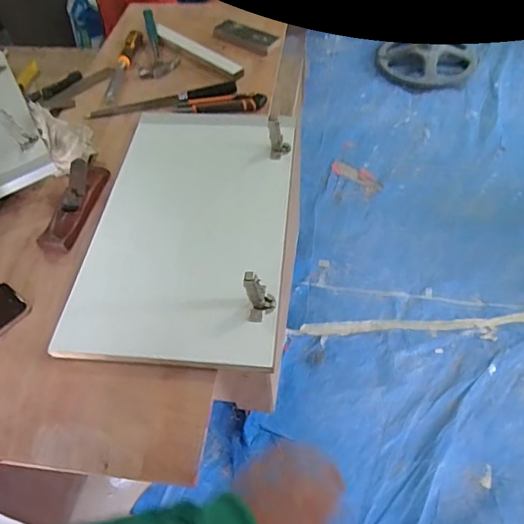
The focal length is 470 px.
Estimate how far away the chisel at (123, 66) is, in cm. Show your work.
Edges: (139, 31), (104, 103)
True size ≈ 18.9 cm
Size in the image = √((139 − 104)² + (103 − 31)²) = 80 px
Depth = focal length × true size / size in the image = 470 × 18.9 / 80 = 111.0 cm
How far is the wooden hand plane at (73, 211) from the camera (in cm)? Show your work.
Edges: (92, 164), (53, 251)
True size ≈ 17.0 cm
Size in the image = √((92 − 53)² + (251 − 164)²) = 95 px
Depth = focal length × true size / size in the image = 470 × 17.0 / 95 = 84.1 cm
